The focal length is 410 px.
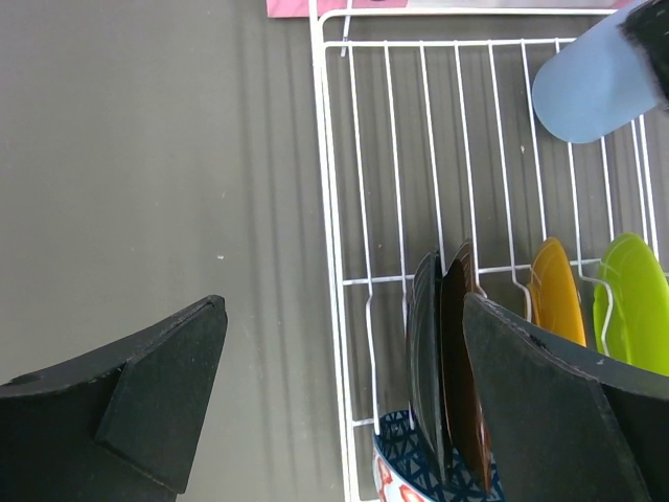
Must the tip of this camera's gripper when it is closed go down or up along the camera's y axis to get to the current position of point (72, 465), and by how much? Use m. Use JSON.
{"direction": "down", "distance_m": 0.017}

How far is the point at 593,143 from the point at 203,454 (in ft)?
1.393

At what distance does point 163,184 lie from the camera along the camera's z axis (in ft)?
1.057

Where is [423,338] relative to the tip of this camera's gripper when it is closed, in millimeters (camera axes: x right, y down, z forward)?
(44, 27, 70)

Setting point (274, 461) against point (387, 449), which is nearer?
point (387, 449)

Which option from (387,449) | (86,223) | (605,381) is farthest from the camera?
(86,223)

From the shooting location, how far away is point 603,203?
363 mm

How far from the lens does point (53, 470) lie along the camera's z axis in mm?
65

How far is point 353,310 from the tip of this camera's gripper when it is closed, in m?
0.188

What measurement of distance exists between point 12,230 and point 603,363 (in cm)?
38.1

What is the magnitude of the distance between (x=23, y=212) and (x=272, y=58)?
0.229 metres

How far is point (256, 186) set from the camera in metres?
0.330

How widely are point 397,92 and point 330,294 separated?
0.180 metres

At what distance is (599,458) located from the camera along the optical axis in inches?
2.68

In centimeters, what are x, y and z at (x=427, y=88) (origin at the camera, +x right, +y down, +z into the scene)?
(7.4, -13.9, 34.6)

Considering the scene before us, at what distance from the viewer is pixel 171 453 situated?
0.341 feet

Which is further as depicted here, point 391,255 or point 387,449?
point 391,255

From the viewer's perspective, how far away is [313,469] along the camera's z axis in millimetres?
327

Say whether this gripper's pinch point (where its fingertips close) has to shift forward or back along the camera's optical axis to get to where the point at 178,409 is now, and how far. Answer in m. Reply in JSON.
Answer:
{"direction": "back", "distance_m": 0.041}

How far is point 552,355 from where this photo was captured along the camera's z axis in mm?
88

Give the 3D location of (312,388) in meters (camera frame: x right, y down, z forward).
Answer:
(-0.022, 0.110, 0.329)

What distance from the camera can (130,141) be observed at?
0.320 m

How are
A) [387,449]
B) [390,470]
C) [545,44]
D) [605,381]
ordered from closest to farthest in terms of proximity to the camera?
[605,381] < [390,470] < [387,449] < [545,44]

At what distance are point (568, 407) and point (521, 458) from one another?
1.17 inches

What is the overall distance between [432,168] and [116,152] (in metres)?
0.256

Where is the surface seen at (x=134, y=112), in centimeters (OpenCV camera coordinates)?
(-16.3, -11.1, 32.2)
